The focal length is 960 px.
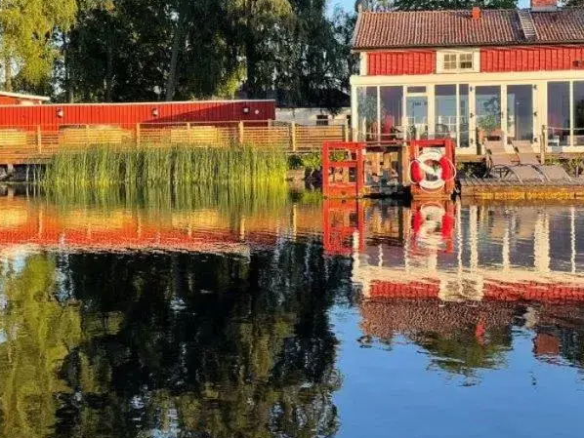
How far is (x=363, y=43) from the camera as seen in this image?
35.9 meters

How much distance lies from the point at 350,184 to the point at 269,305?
17.4 meters

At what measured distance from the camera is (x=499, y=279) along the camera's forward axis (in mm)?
12498

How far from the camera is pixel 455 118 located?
33530 millimetres

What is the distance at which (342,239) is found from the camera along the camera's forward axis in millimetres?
17324

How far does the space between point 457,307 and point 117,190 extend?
2101 cm

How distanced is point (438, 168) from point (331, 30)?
24.1 metres

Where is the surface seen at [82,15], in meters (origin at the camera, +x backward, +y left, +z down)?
(-49.37, 10.95, -10.66)

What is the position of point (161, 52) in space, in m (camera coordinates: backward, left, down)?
(-55.35, 7.61, -9.74)

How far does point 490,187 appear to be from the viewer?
26.0 m

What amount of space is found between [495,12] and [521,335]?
31438 millimetres

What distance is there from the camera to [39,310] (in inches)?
423

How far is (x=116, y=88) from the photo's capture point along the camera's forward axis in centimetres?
5604

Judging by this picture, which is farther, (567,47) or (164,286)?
(567,47)

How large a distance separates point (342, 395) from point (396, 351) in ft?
4.78

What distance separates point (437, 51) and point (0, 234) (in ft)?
69.7

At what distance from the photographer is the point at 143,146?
3173 cm

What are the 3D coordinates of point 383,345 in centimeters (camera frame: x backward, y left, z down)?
(-895, -84, 117)

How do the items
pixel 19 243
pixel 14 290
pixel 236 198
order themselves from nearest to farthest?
pixel 14 290, pixel 19 243, pixel 236 198

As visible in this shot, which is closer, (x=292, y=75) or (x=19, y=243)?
(x=19, y=243)

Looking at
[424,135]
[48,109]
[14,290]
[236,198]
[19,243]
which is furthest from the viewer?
[48,109]

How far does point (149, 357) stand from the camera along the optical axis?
8.58 meters

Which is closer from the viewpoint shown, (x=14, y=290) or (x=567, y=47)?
(x=14, y=290)
